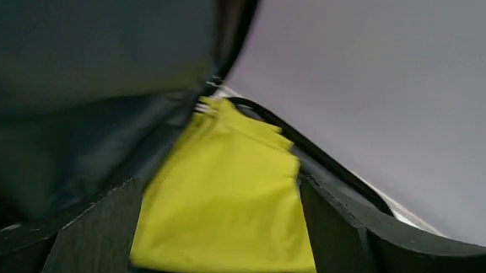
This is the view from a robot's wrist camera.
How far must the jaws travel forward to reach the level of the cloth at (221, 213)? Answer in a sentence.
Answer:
The forward offset of the cloth at (221, 213) from the gripper's fingertips along the gripper's pointing direction is 15.8 cm.
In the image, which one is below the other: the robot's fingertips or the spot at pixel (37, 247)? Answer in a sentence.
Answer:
In the image, the spot at pixel (37, 247) is below the robot's fingertips.
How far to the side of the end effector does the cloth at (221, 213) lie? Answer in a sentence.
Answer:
In the left-right direction, the cloth at (221, 213) is displaced from the claw by 1.3 cm left.
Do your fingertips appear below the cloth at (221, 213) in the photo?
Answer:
No.
